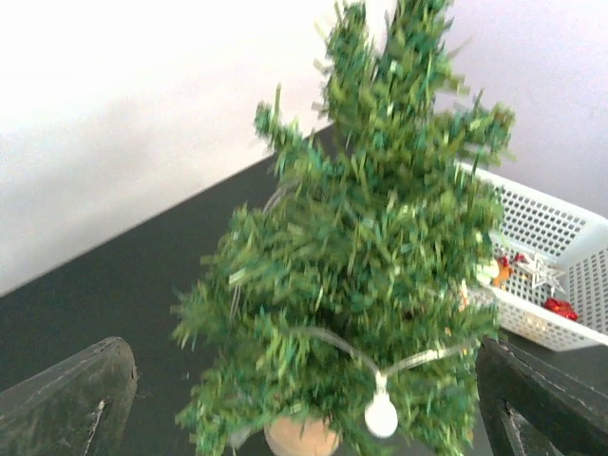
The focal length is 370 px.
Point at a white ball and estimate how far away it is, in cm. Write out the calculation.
Position in the image: (381, 412)
Edges: (381, 393), (381, 437)
Size in pixels = 437 - 393 = 44 px
Real size ≈ 2.0 cm
Distance = focal length · real size / size in pixels = 370 · 2.0 / 44 = 16.8 cm
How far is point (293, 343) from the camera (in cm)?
20.1
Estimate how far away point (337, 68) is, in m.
0.149
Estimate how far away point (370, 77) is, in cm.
14.4
